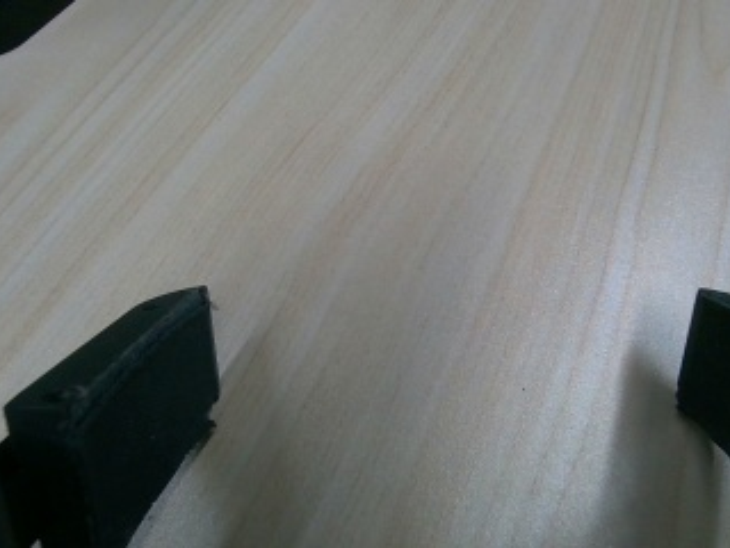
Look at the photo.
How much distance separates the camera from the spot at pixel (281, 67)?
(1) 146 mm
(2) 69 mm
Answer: 1
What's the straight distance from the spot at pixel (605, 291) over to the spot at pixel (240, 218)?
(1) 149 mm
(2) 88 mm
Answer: 2
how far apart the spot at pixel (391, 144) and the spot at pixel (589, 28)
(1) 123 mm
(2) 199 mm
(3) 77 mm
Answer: 3
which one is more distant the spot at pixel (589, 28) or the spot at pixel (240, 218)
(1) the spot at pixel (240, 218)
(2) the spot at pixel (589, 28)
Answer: 2
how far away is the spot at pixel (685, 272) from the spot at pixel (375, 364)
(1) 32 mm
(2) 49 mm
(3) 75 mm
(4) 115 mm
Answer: 3
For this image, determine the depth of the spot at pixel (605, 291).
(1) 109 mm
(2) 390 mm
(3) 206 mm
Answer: 1
